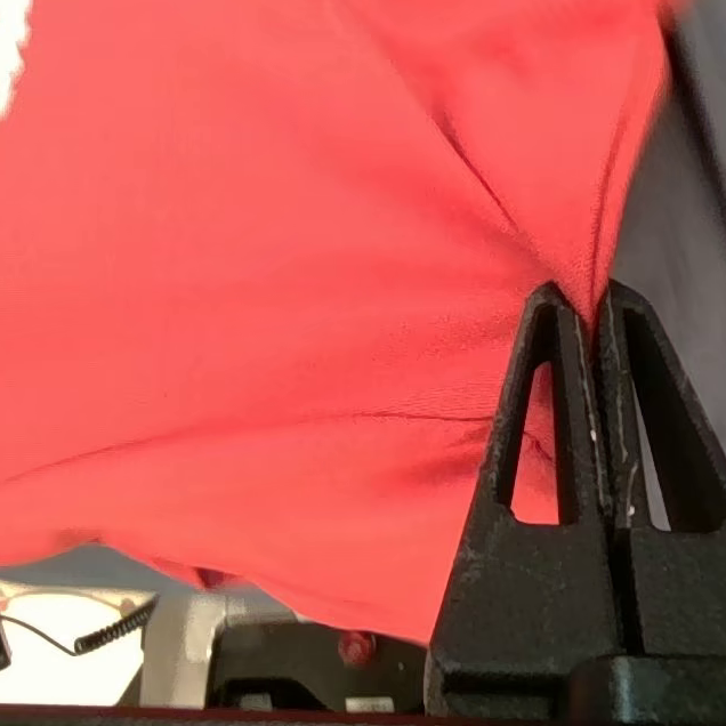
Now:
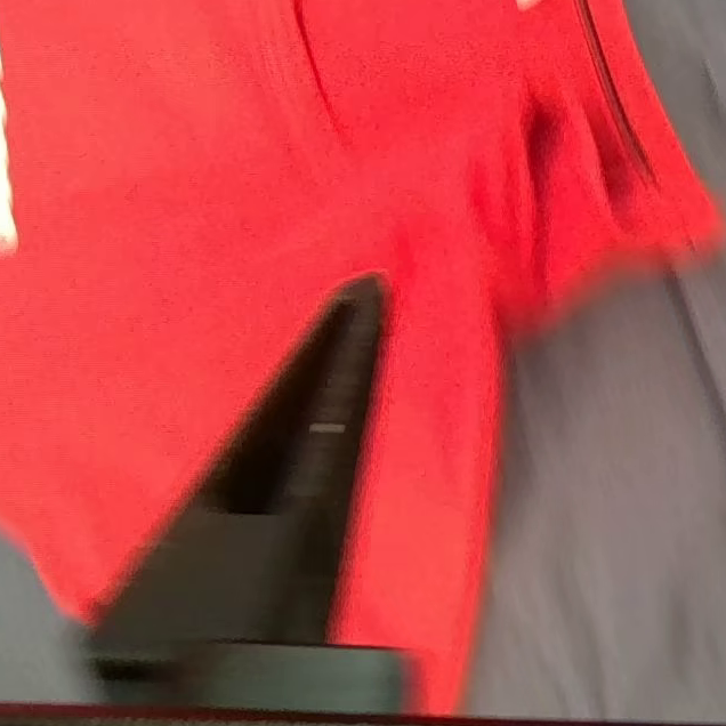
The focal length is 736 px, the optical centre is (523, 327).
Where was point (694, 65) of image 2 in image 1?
out of view
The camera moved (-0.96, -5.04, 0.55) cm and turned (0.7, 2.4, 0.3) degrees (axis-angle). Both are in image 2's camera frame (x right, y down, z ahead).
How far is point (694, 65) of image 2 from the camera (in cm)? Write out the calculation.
In image 1: out of view, so can't triangulate
Estimated depth ≈ 19.5 cm
